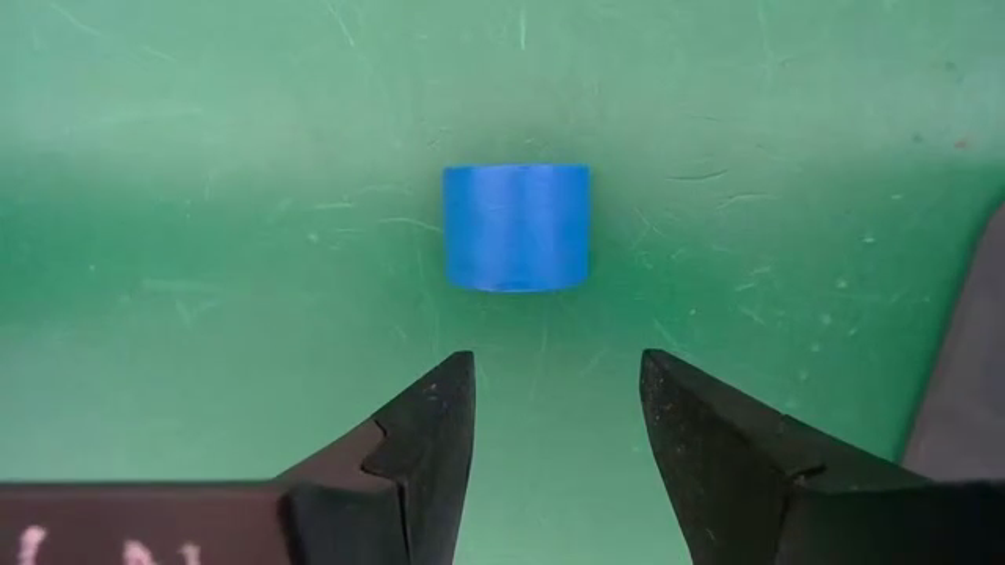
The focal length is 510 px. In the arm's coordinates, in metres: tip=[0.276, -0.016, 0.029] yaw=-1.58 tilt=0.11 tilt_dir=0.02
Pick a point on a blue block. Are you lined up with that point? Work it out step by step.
Blue block: pixel (515, 228)
Spot straight below the gripper: (544, 330)
Offset right in the image ~ -0.008 m
Offset up in the image ~ 0.031 m
Image right, in the arm's axes = (cos(yaw), sin(yaw)) = (cos(-1.58), sin(-1.58)) = (-0.009, -1.000)
Image up, in the arm's axes = (-sin(yaw), cos(yaw)) = (1.000, -0.009)
Move = offset right * image right + offset up * image up = -0.008 * (-0.009, -1.000) + 0.031 * (1.000, -0.009) = (0.031, 0.008) m
Target = tip + move = (0.276, -0.016) + (0.031, 0.008) = (0.307, -0.008) m
Length of the move = sqrt(0.031**2 + 0.008**2) = 0.032 m
Lined up (within 0.02 m)? 0.032 >= 0.02, so no
